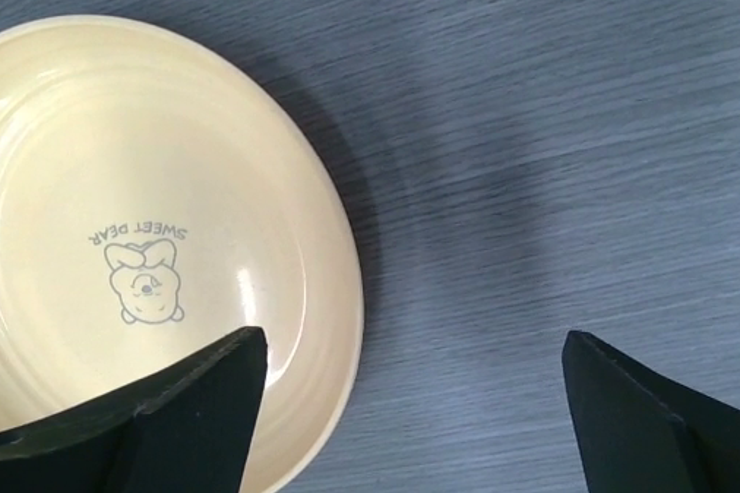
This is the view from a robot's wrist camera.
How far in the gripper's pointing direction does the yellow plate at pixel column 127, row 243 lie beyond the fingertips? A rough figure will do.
Roughly 7 cm.
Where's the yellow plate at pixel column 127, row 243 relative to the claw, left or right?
That's left.
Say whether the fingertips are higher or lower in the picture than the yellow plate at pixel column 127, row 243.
In the picture, the fingertips appear lower than the yellow plate at pixel column 127, row 243.
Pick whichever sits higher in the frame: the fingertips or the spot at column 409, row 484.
The fingertips are higher in the frame.
